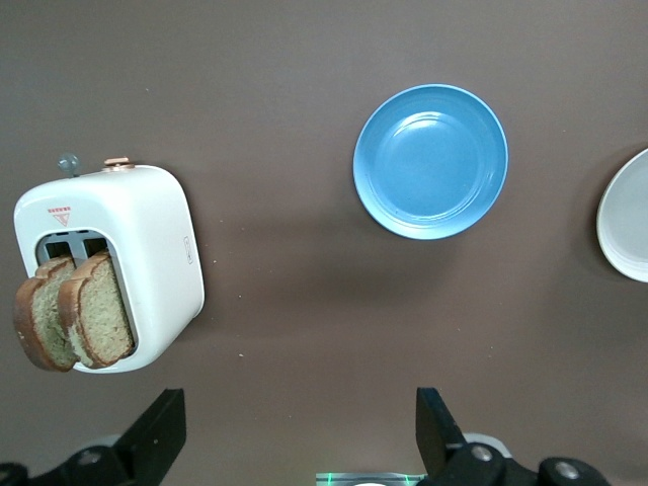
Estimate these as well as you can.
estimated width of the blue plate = 20 cm
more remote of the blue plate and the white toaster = the blue plate
